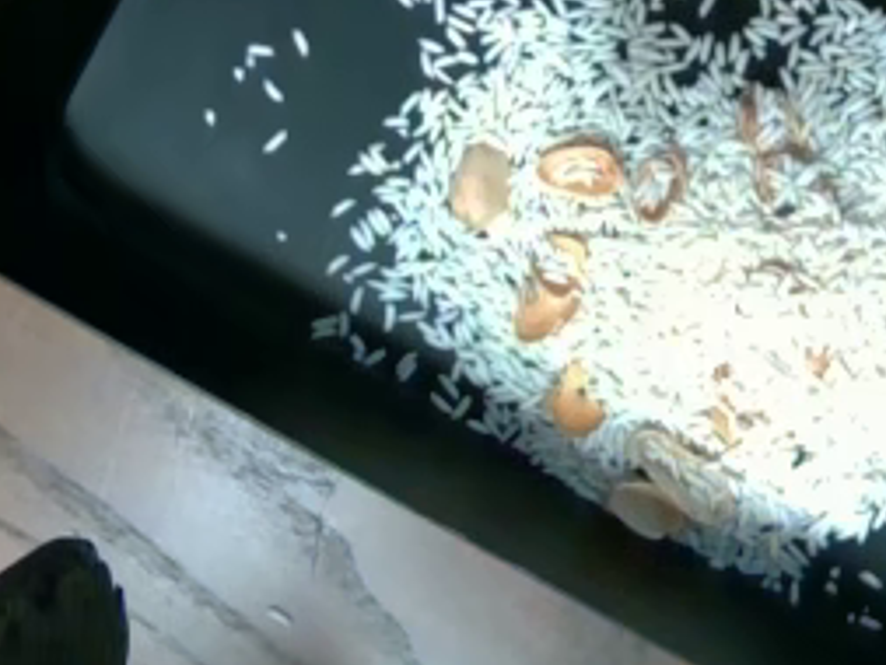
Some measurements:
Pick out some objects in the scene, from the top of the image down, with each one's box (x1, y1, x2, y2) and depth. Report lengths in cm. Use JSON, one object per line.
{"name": "brown nut", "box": [539, 140, 623, 200], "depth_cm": 25.6}
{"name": "brown nut", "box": [448, 144, 515, 231], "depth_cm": 25.7}
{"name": "brown nut", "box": [630, 144, 690, 224], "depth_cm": 25.6}
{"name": "brown nut", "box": [515, 280, 581, 343], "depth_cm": 25.7}
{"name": "brown nut", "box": [546, 360, 606, 438], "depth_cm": 25.8}
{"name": "brown nut", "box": [606, 480, 690, 539], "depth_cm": 25.8}

